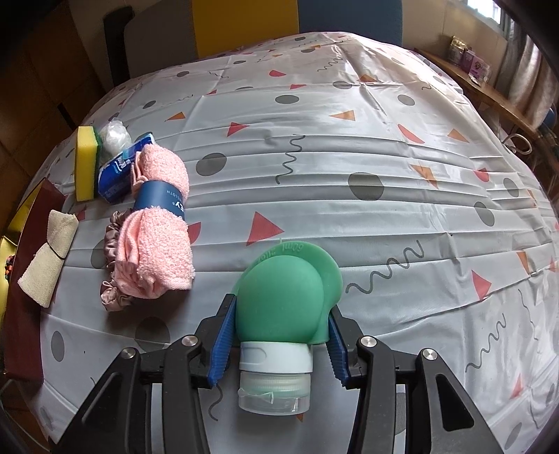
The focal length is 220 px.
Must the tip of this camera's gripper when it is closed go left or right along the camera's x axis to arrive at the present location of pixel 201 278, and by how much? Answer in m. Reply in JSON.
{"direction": "left", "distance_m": 0.052}

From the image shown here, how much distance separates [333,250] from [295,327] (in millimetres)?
66

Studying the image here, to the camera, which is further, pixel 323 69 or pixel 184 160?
pixel 323 69

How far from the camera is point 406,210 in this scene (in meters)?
0.148

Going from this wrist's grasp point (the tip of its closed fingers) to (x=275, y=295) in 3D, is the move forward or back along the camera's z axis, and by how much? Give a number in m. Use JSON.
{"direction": "back", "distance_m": 0.034}

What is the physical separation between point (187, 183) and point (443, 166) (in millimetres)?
252

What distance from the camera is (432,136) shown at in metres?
0.188

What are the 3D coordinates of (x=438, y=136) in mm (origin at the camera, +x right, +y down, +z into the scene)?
(202, -136, 188)

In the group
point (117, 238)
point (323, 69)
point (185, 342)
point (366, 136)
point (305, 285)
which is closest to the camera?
point (185, 342)

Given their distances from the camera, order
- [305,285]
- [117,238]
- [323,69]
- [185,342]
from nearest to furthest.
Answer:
[185,342] → [305,285] → [117,238] → [323,69]

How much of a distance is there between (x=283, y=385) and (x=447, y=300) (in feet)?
0.411

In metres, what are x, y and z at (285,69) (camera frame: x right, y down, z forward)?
(0.015, -0.311, 0.291)

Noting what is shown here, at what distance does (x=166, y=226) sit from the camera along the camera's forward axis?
116 mm

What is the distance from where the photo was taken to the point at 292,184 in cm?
16.5

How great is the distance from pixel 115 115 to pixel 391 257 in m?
0.558

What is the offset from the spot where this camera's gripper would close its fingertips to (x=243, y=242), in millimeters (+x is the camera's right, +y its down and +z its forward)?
(-25, -38, 18)

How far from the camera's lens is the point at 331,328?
9.1 cm

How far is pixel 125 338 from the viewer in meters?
0.116

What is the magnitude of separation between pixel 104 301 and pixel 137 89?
526 mm

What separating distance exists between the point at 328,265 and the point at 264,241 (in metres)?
0.055

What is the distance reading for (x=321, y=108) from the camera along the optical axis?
21.7 centimetres

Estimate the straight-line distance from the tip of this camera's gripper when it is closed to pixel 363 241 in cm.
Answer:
7.1

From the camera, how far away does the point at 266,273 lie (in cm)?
10.2

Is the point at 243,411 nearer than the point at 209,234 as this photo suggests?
Yes

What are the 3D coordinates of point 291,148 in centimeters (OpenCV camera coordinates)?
(1.3, -8.8, 18.4)

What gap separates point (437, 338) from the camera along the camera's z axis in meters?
0.104
